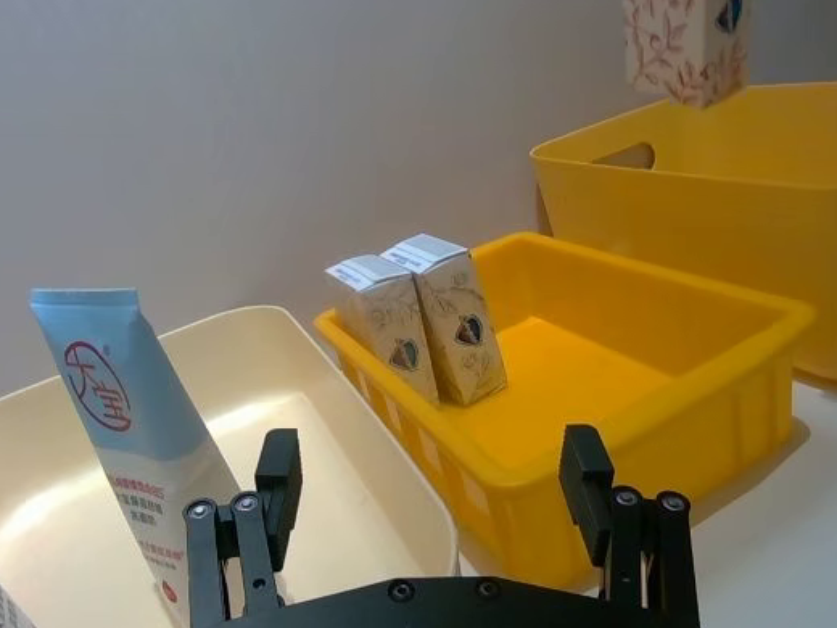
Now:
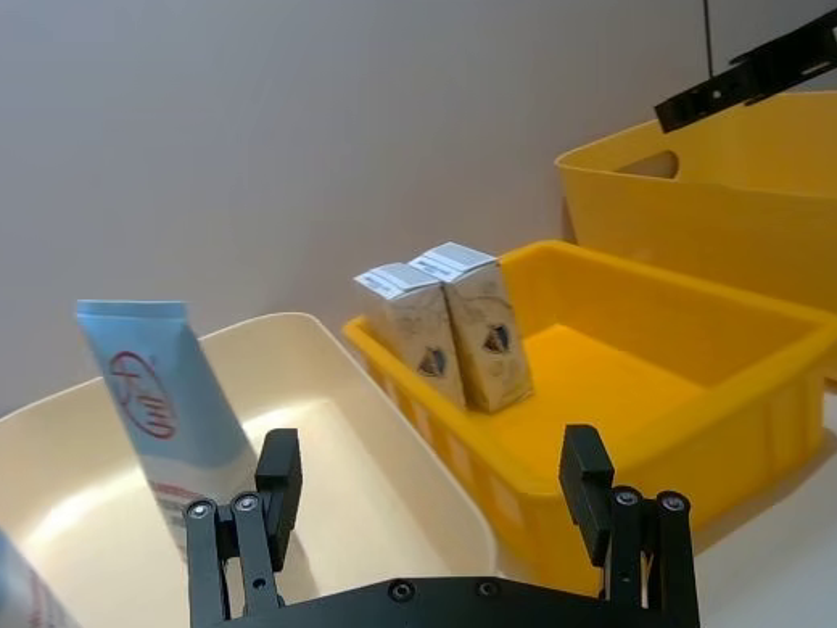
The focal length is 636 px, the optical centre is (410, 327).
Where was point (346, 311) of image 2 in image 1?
[318, 304]
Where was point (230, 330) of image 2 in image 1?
[201, 324]
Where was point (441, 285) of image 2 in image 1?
[412, 277]
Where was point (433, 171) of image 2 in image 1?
[406, 162]
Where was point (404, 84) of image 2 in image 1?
[376, 74]
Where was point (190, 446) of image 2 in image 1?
[148, 439]
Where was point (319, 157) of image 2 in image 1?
[290, 147]
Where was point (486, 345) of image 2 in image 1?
[459, 337]
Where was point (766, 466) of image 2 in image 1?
[736, 455]
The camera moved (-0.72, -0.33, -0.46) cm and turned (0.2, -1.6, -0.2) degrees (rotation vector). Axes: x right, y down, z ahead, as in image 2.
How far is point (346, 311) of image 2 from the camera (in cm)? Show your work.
In image 1: (318, 304)
Lens distortion: small
Corrected for the turn = (318, 304) rotated by (-0.2, 1.6, 0.2) degrees = (336, 306)
Parallax in x = 336 − 346 = -10 px
Pixels from centre = 336 − 410 = -74 px
Depth = (focal length × move right − pixels from centre × move ahead) / parallax = (636 × (-0.72) − (-74) × (-0.46)) / (-10) = (-457.92 − 34.04) / (-10) = -491.96 / (-10) = 49.2 cm
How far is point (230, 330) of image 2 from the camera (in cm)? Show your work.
In image 1: (201, 324)
Lens distortion: small
Corrected for the turn = (201, 324) rotated by (-0.2, 1.6, 0.2) degrees = (221, 326)
Parallax in x = 221 − 230 = -9 px, too small to triangulate
Depth by eye ≈ 46.6 cm
